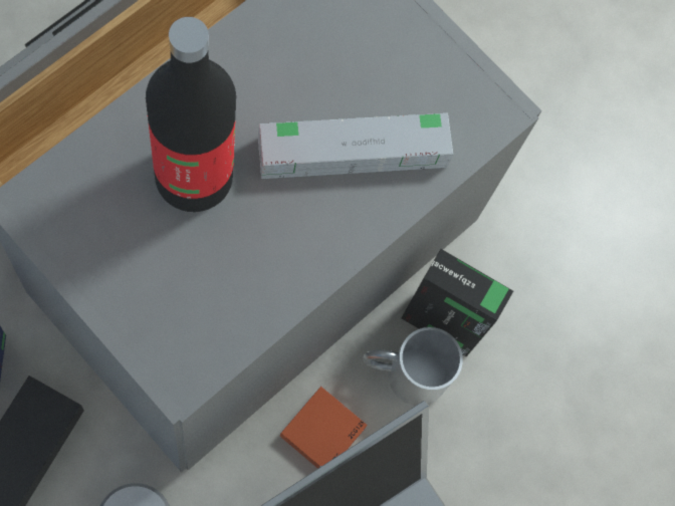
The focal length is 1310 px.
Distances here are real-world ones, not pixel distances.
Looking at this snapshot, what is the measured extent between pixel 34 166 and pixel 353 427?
0.494m

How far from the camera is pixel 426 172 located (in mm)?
1293

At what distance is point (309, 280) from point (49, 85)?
35.3 centimetres

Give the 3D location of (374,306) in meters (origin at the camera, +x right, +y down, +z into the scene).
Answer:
(0.044, 0.064, 1.562)

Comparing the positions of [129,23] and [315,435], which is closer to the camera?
[129,23]

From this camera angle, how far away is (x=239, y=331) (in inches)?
48.35

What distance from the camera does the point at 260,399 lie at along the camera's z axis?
4.833 feet

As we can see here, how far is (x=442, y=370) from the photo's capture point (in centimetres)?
156.4

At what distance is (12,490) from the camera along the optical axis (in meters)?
1.444

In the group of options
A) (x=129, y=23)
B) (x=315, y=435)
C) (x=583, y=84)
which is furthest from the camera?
(x=583, y=84)

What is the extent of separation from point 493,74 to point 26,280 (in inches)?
21.70

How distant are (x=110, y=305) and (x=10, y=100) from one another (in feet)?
0.837

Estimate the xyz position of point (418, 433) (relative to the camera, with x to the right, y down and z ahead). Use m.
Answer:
(0.085, 0.189, 1.376)

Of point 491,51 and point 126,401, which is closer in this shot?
point 126,401

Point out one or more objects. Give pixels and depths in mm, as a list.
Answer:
- bottle (191, 121): 1067 mm
- box (19, 448): 1459 mm

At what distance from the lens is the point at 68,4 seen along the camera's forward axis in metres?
1.665

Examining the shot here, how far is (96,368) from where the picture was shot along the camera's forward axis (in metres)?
1.472

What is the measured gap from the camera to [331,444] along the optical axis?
59.33 inches
